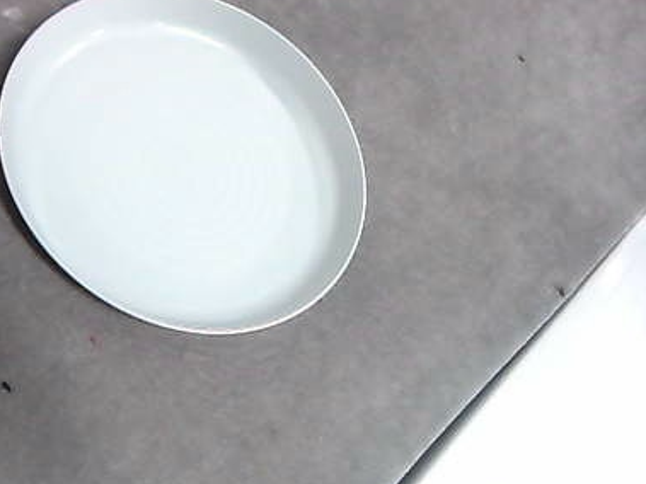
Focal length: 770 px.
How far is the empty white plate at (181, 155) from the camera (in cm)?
37.1
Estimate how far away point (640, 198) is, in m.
0.507
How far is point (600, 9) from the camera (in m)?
0.553
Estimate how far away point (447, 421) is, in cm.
40.5
